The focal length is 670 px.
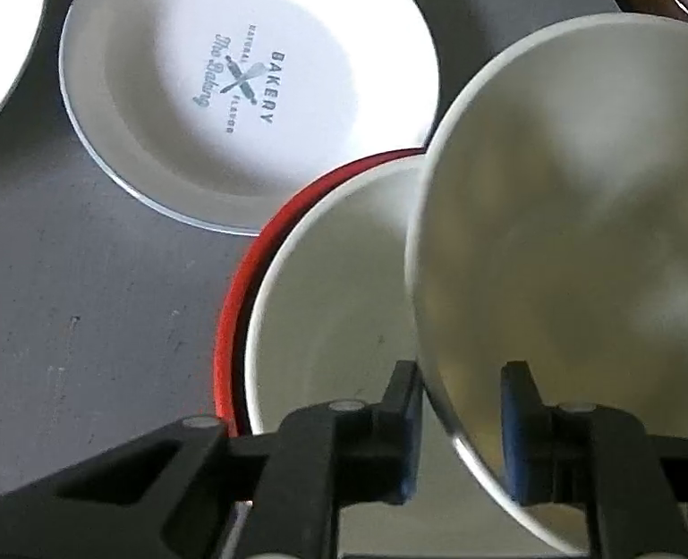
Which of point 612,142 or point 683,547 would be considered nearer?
point 683,547

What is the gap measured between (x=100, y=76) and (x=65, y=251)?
72mm

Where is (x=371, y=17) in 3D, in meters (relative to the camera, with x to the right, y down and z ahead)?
(0.011, -0.124, 0.303)

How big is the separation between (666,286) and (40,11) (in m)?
0.257

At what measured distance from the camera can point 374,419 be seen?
10.6 cm

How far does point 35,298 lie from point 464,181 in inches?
7.07

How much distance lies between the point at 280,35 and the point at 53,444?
206 mm

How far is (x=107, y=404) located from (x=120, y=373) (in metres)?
0.013

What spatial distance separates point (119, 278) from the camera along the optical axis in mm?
260

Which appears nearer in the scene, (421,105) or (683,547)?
(683,547)

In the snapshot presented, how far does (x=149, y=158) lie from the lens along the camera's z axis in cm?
25.9

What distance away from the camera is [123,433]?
0.243 metres

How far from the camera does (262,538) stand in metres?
0.070

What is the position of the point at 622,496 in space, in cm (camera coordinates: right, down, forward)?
(3.2, 2.7, 7.2)

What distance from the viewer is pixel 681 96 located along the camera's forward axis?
0.555 ft

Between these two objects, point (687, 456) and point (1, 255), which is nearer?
point (687, 456)

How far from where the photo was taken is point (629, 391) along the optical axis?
0.612 feet

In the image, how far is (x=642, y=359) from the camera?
19.0 centimetres

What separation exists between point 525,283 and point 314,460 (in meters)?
0.117

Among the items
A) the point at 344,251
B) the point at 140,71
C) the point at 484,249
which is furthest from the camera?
the point at 140,71

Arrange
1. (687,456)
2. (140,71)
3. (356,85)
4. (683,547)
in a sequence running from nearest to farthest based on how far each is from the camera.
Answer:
(683,547) → (687,456) → (140,71) → (356,85)

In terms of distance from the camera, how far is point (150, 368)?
0.253 metres

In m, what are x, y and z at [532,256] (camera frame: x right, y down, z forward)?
(0.054, -0.006, 0.188)
